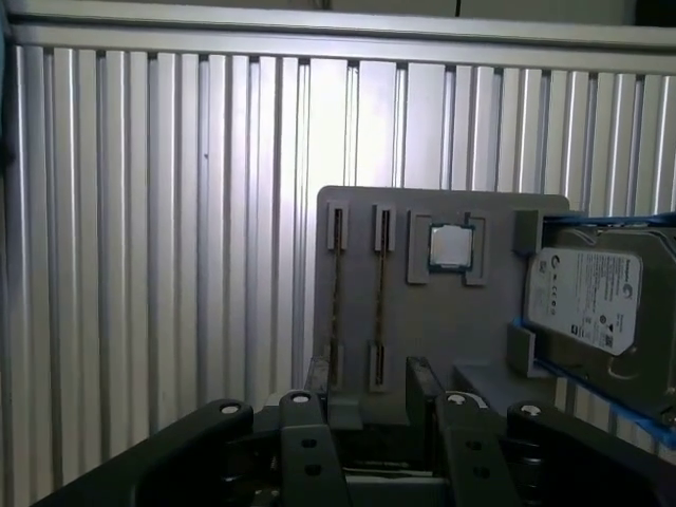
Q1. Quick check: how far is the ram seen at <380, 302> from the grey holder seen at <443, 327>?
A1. Approximately 56 millimeters.

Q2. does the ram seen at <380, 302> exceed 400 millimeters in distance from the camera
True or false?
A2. False.

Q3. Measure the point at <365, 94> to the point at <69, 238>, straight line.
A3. Approximately 264 millimeters.

